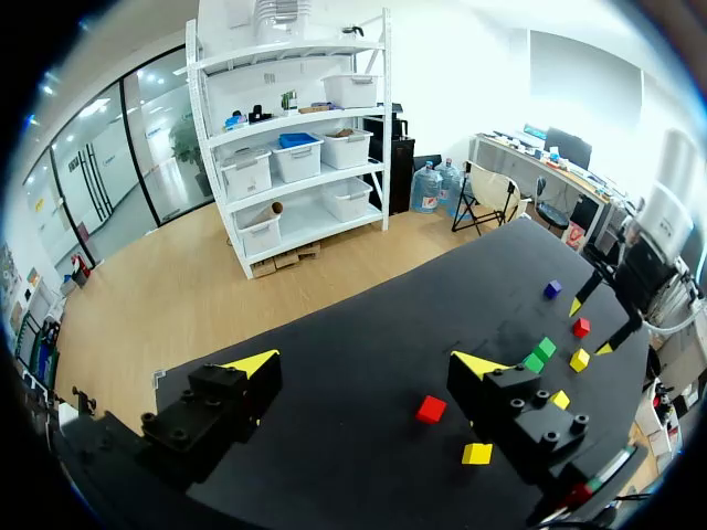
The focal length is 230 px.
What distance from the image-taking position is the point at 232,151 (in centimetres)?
127.9

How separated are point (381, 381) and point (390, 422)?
67 millimetres

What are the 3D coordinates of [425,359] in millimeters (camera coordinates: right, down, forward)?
(100, 144, 346)

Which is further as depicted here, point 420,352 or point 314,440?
point 420,352

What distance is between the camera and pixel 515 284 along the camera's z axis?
45.7cm

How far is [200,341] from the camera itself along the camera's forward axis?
43.28 inches

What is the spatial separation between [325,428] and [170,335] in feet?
4.890

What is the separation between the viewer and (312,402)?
29.6 cm

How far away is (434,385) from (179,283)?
193.7 centimetres

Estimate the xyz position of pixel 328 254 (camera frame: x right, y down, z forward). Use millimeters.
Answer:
(-252, -110, 1652)

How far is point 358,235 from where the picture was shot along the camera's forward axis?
1.808 m

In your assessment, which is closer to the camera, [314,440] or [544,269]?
[314,440]

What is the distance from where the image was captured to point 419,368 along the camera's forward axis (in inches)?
13.20

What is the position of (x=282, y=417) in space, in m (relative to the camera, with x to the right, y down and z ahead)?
(-0.119, 0.215, 0.273)

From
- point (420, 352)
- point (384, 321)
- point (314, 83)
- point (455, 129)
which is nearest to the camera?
point (420, 352)

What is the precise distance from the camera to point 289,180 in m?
1.263

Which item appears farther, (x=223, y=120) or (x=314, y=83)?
(x=314, y=83)

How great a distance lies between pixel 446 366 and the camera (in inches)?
13.18

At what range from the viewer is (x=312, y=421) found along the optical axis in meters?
0.274

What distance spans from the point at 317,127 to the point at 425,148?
1148 mm

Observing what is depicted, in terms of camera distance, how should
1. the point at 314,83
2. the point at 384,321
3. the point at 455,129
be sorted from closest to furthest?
1. the point at 384,321
2. the point at 314,83
3. the point at 455,129

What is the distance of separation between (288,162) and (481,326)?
49.25 inches

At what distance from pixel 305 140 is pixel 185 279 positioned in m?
1.402
